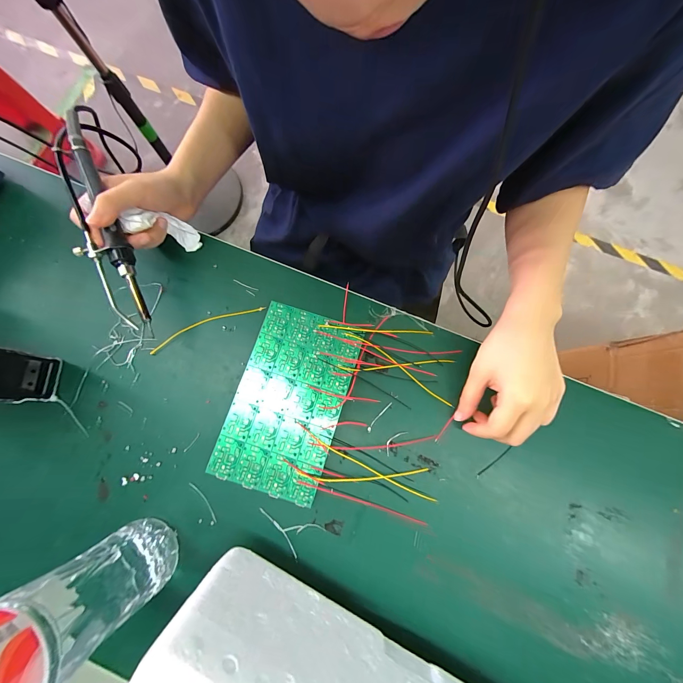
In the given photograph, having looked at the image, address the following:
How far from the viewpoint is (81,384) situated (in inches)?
11.99

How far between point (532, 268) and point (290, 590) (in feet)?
1.117

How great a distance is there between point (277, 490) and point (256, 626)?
0.099m

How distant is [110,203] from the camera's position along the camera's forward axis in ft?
0.857

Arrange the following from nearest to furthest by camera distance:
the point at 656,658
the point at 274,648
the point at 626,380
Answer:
the point at 274,648 → the point at 656,658 → the point at 626,380

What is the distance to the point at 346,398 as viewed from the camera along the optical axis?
0.292 meters

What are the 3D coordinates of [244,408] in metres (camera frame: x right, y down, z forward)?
(-0.093, 0.065, 0.290)

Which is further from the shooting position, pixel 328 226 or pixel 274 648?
pixel 328 226

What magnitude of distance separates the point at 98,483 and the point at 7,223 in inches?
12.43

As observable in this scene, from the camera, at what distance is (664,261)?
1.196 m

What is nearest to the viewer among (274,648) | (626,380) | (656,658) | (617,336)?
(274,648)

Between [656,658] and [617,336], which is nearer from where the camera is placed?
[656,658]

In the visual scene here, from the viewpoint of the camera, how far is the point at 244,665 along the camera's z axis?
0.522 feet

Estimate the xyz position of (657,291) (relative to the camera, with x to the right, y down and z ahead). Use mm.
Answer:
(1178, -186, 1119)

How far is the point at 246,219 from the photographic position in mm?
1214

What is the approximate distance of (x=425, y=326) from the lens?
324 millimetres

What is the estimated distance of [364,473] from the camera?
289 millimetres

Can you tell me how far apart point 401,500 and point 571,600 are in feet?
0.566

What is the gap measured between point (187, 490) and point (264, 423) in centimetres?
9.8

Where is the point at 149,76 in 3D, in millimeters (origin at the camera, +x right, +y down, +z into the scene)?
(-830, -1142, 1295)

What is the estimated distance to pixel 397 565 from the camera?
0.898 ft

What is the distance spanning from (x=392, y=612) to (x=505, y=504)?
14.1 cm

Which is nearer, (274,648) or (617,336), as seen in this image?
(274,648)
